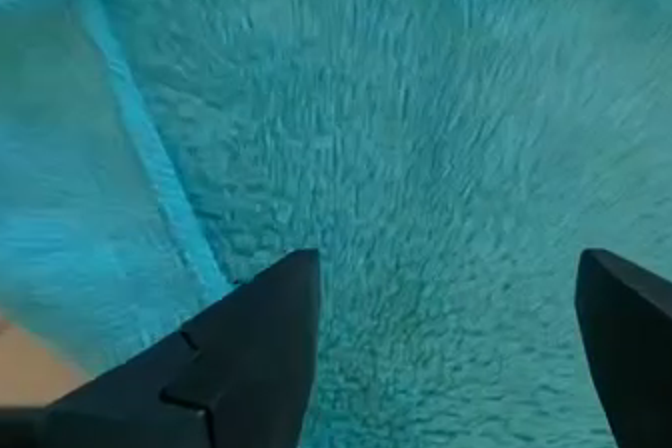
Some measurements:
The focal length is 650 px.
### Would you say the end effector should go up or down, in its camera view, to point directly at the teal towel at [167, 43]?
up

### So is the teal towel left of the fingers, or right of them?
left

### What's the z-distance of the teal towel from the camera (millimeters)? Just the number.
140

